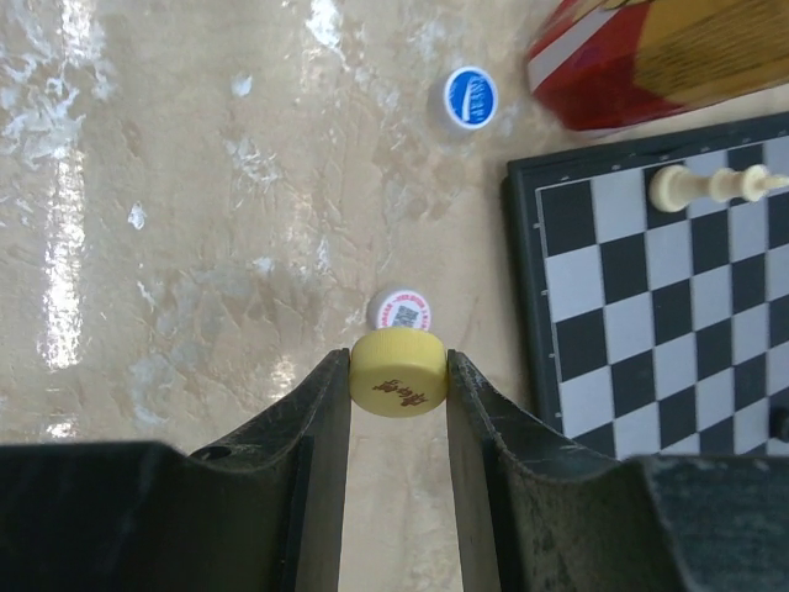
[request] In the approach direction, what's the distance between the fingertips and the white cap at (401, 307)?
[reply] Around 67mm
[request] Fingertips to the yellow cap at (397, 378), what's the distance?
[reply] Around 17mm
